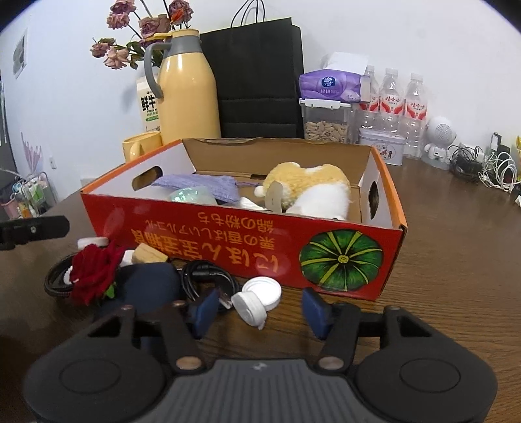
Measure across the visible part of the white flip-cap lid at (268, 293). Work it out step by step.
Real span ~ 2.8 cm
Edges: (250, 279), (279, 302)
Span in pixels = sqrt((279 - 250)**2 + (302 - 279)**2) = 37 px
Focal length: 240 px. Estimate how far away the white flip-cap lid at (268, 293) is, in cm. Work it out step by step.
Depth = focal length * real span / span in pixels = 240 * 2.8 / 37 = 18.2 cm
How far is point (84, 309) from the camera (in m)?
0.177
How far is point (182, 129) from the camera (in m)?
0.455
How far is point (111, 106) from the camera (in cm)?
75.9
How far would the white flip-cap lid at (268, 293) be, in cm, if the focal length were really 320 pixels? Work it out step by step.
Depth = focal length * real span / span in pixels = 320 * 2.8 / 37 = 24.2 cm
